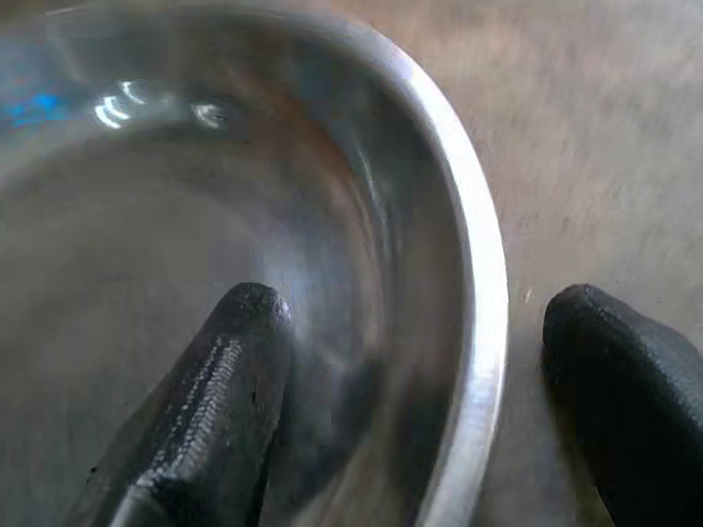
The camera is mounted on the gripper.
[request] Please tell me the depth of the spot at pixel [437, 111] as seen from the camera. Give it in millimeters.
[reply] about 107 mm
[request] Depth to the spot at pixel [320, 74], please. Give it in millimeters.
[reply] about 132 mm
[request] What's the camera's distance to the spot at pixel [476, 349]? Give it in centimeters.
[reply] about 7.7 cm
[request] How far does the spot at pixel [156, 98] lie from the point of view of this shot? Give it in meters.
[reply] about 0.159 m
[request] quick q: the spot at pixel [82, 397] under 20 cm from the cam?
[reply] yes
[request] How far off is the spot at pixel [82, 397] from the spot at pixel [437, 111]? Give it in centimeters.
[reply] about 9.9 cm
